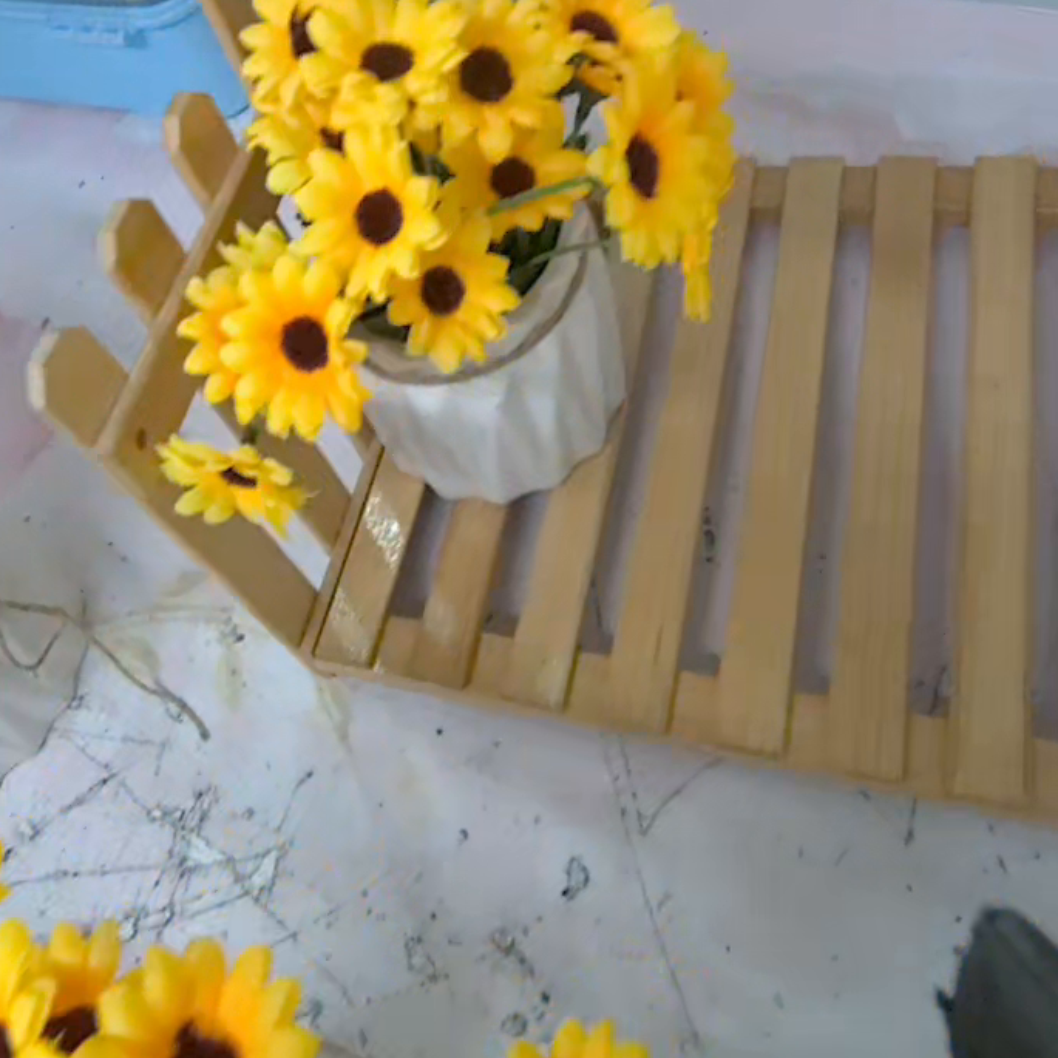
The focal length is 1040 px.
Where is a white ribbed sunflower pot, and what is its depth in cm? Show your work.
Position in the image: (496, 427)
Edge pixels: (386, 448), (622, 344)
Apparent size = √((622 - 386)² + (448 - 344)²) = 258 px
Real size ≈ 8.1 cm
Distance from the camera = focal length × real size / apparent size = 1040 × 8.1 / 258 = 32.7 cm
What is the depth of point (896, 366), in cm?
33.5
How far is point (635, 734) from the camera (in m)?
0.31
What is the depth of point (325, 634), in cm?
34.5
